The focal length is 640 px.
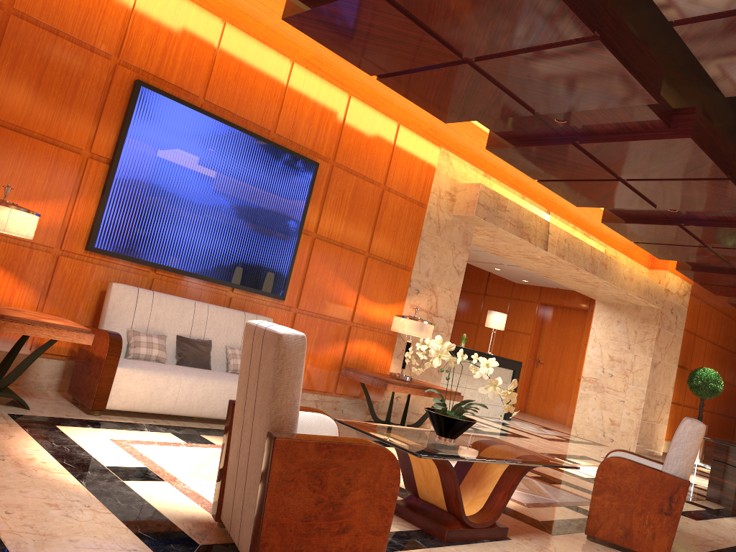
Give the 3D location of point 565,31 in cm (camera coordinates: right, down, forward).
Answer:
(133, -147, 429)

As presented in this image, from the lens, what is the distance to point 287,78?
6.30 meters

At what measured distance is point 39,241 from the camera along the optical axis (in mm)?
4832

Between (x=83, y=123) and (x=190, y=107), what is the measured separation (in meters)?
0.90

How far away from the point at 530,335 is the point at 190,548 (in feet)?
44.9

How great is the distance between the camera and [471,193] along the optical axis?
319 inches

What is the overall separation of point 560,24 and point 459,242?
4.39 metres

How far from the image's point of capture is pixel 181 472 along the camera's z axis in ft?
12.0

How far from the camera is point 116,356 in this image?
14.9 ft

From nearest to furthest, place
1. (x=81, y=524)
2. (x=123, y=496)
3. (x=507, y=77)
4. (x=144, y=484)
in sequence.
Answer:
(x=81, y=524) → (x=123, y=496) → (x=144, y=484) → (x=507, y=77)

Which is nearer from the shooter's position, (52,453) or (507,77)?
(52,453)

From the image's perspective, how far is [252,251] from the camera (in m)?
6.08

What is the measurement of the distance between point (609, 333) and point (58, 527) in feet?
38.9

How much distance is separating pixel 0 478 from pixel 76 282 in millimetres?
2385

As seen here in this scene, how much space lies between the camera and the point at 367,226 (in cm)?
716

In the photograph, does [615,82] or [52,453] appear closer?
[52,453]

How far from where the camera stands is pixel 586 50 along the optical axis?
447cm

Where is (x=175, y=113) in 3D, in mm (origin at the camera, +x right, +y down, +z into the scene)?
(-1650, -1174, 5445)

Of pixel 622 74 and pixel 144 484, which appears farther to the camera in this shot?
pixel 622 74

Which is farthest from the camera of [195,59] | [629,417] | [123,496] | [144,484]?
[629,417]

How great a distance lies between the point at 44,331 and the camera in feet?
13.4

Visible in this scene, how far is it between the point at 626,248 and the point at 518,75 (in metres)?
7.63

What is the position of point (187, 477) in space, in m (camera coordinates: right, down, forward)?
(-1.01, 1.27, 3.57)
